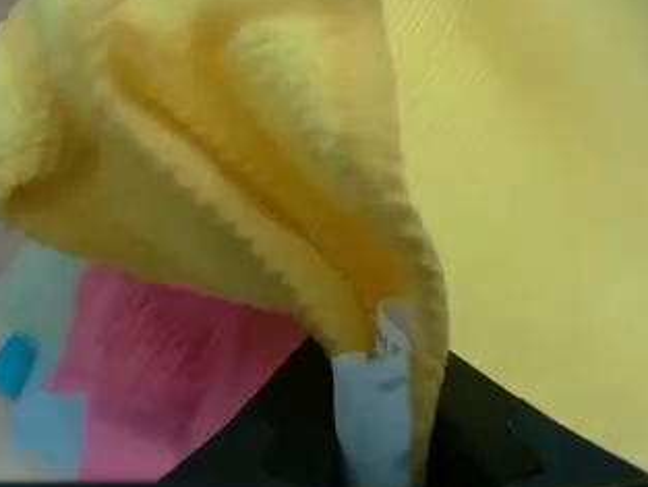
Input: depth of the surface at (11, 353)
Answer in m. No need to be exact. Digits only.
Output: 0.20
Input: From this vantage point, how far off is the surface at (437, 425), in m? No need to be exact. Digits only.
Output: 0.07
Input: Distance of the surface at (30, 392) from the lens, in m? No need to be exact. Digits only.
Output: 0.20
Input: Camera-to-surface at (499, 446) range, in m? No need to be exact. Digits only.
Output: 0.07
Input: How far off is the surface at (30, 423) from whoever took this picture, in m? No need to be exact. Digits only.
Output: 0.20
Input: From where this photo was taken, how far away is the surface at (36, 398), in m? No need to be exact. Digits only.
Output: 0.20
